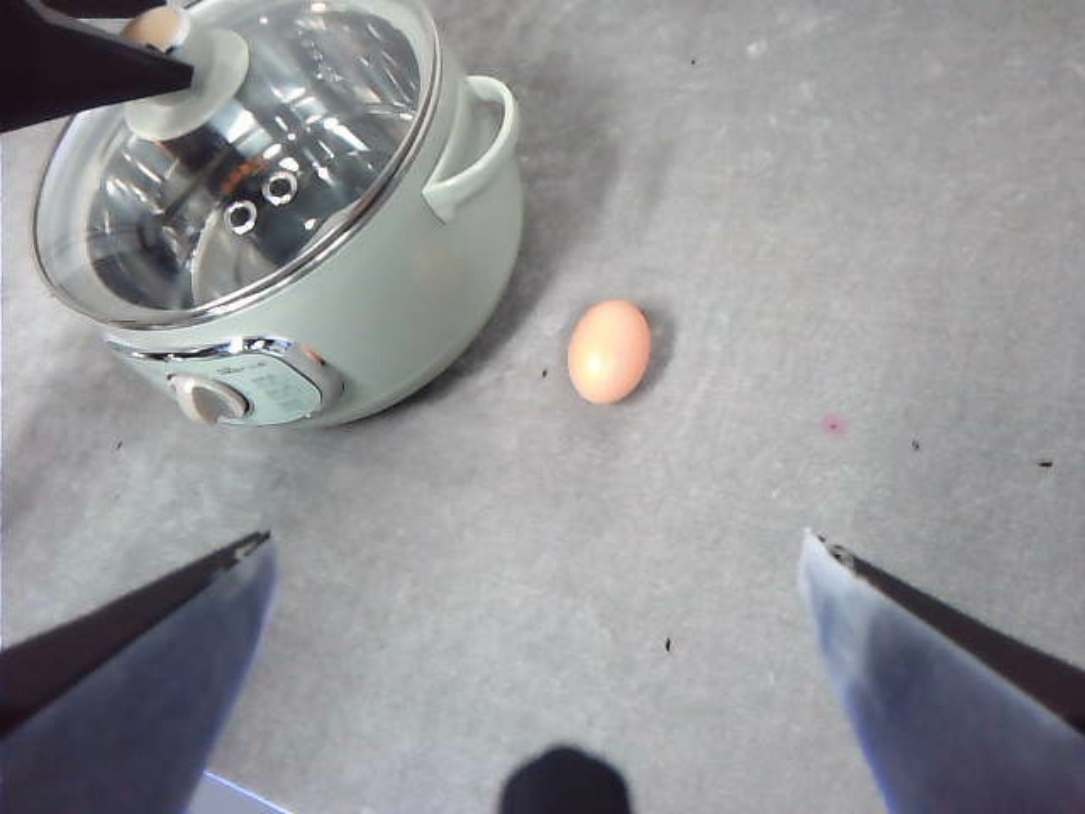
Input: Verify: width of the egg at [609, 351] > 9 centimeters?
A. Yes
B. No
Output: B
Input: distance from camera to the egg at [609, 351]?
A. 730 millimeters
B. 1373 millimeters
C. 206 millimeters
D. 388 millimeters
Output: D
